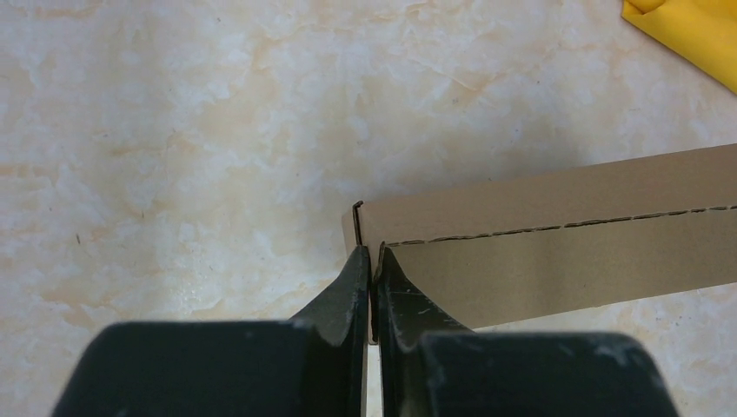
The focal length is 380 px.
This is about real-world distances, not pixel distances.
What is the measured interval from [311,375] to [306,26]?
369 millimetres

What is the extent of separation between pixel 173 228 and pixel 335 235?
0.141 meters

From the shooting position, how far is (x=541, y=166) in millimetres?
362

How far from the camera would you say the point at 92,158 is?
1.058 feet

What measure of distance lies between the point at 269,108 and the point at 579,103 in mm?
300

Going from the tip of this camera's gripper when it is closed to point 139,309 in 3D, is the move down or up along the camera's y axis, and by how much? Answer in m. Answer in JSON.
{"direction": "down", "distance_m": 0.067}

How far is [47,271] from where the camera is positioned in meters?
0.313

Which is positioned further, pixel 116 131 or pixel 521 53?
pixel 521 53

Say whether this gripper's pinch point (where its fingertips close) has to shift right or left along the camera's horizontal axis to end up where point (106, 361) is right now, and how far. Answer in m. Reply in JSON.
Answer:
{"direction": "left", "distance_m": 0.023}

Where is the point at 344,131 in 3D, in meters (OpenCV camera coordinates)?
(-0.028, -0.071, 0.346)

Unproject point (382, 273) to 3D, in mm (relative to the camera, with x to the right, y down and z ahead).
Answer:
(2, 19, 113)

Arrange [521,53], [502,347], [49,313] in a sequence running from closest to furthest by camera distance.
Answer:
[502,347] → [49,313] → [521,53]

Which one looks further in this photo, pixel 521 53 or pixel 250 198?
pixel 521 53

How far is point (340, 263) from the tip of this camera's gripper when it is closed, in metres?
0.194

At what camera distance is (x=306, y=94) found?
34.4 centimetres

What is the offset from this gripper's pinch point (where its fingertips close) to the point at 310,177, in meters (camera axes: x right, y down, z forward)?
(-0.058, -0.047, 0.191)

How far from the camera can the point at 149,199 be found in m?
0.325

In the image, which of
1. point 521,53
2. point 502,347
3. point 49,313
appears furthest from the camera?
point 521,53

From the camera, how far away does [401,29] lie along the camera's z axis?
1.172ft

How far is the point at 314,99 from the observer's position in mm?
345

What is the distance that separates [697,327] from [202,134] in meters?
0.509

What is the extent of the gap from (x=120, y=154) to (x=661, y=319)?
0.529m

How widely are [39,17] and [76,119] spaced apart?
0.095 meters

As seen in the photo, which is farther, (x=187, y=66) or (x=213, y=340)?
(x=187, y=66)

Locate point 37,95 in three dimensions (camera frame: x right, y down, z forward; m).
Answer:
(-0.292, -0.098, 0.322)

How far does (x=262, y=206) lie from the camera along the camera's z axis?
334mm

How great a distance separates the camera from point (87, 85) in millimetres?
326
